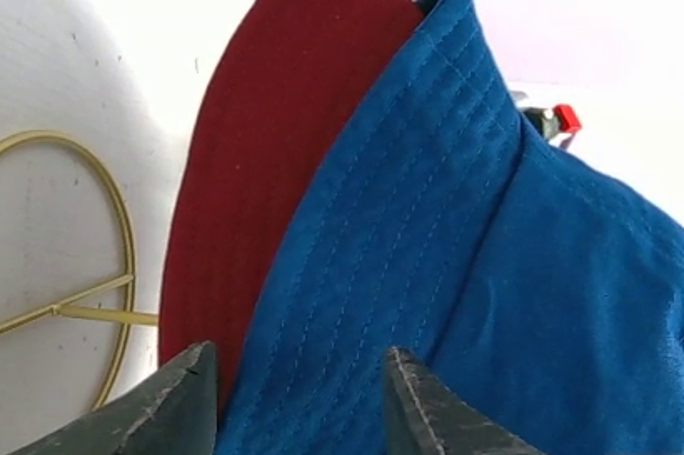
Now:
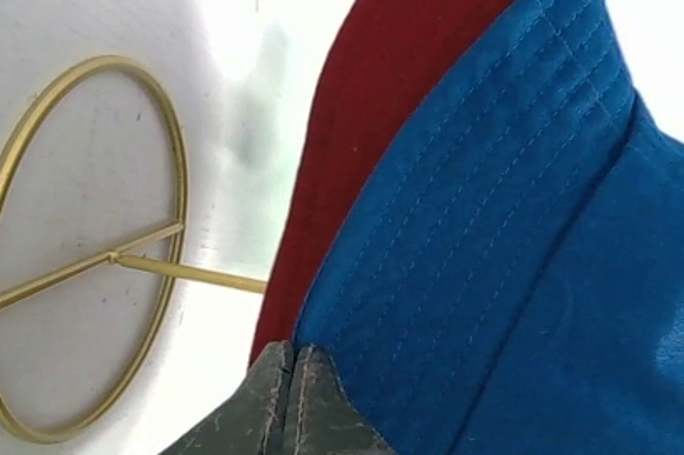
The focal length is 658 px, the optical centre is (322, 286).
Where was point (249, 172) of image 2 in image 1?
hidden
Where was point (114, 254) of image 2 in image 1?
[56, 306]
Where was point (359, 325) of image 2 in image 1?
moved
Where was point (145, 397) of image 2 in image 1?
hidden
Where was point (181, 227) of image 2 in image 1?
[130, 277]
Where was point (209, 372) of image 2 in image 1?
hidden
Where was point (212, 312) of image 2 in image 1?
hidden
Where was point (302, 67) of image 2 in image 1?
hidden
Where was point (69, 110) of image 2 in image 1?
out of view
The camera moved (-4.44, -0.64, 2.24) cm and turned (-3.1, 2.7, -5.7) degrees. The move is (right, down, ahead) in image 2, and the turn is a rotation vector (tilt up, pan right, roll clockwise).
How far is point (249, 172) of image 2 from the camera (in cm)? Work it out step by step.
Match in image 1: hidden, so can't triangulate
Depth by eye ≈ 40.2 cm
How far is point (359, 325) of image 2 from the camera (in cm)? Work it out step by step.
Match in image 1: it moved, so can't triangulate
Depth by eye ≈ 15.5 cm
